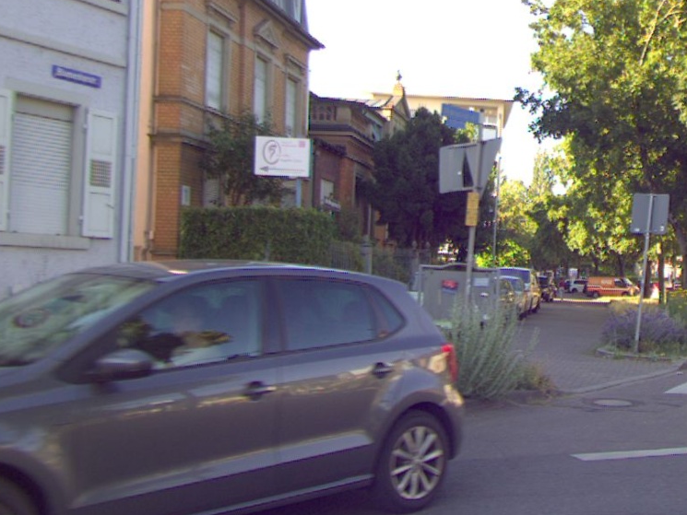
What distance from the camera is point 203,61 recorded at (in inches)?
897

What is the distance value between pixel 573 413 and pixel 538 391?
0.76m

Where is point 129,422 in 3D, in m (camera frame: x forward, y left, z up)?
(4.32, 0.92, -0.71)

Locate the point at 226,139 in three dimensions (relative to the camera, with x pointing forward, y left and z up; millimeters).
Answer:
(21525, 2549, 2569)

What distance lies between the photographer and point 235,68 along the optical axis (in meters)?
24.0

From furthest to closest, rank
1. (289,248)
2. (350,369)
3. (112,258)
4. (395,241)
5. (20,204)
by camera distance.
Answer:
(395,241)
(289,248)
(112,258)
(20,204)
(350,369)

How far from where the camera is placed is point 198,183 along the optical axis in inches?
851

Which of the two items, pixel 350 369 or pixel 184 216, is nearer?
pixel 350 369

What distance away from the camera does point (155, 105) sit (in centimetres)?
2113

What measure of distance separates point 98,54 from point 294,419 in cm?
1131

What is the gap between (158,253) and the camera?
2116 cm

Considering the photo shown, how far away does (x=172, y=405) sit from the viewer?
4448 mm

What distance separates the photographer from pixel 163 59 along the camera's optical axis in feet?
69.5

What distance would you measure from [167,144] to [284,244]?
4089 millimetres

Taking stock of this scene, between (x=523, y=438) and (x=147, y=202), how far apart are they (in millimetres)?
14547

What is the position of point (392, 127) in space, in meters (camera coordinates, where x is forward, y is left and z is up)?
(41.12, -2.24, 5.58)

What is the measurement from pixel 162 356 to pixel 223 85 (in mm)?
19547

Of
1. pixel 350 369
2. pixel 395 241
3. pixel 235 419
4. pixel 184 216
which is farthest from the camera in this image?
pixel 395 241

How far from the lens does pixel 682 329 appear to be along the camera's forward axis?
1750cm

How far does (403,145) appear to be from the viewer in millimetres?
32888

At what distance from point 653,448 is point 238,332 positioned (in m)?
4.14

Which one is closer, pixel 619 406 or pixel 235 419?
pixel 235 419

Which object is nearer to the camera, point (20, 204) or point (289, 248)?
point (20, 204)
